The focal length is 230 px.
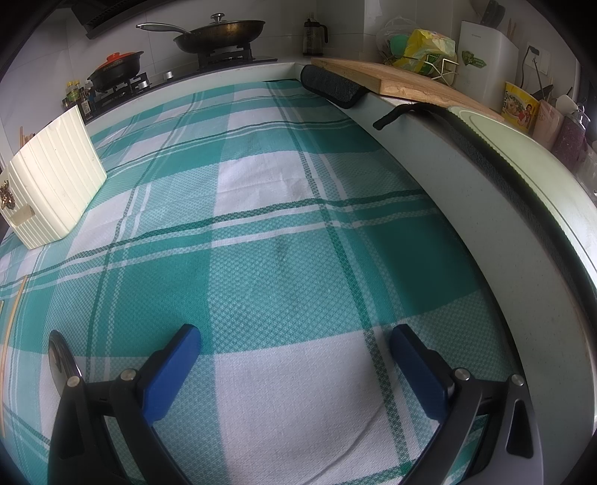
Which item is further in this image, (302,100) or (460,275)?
(302,100)

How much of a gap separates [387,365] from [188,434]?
104 mm

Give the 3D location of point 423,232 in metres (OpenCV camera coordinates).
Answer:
(0.092, -0.018, 0.146)

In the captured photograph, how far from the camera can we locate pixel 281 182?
0.182 metres

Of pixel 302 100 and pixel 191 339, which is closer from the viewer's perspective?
pixel 191 339

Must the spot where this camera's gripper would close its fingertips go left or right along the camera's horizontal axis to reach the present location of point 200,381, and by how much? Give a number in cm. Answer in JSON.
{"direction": "left", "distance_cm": 4.8}

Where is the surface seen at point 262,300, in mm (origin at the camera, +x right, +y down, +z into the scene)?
(-17, 23, 121)

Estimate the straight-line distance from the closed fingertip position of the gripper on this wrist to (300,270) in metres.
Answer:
0.029

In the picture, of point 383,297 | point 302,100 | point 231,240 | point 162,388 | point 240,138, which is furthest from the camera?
point 302,100

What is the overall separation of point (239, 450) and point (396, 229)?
0.534ft

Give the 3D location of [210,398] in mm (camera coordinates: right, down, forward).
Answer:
(-40, 67, 90)

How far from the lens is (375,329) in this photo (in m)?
0.108

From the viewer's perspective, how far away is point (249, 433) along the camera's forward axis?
8.0cm

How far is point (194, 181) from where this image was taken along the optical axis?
0.193 metres

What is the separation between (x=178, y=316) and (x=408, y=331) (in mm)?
121

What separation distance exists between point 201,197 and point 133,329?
0.118 meters

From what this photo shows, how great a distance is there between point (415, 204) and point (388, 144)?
0.223 ft

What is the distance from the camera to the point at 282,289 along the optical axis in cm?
12.5

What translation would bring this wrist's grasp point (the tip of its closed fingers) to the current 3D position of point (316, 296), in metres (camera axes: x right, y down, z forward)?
(0.010, -0.016, -0.008)

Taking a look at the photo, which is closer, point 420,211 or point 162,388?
point 162,388

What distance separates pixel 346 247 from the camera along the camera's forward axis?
0.461 feet

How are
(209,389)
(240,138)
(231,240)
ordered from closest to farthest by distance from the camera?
(209,389)
(231,240)
(240,138)

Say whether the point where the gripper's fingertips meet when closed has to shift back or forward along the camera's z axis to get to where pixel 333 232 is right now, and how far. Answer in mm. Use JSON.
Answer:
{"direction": "forward", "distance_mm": 19}

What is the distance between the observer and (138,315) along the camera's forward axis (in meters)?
0.115

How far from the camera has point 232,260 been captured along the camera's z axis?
137 mm

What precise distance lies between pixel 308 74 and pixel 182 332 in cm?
45.3

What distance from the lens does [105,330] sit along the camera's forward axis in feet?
0.354
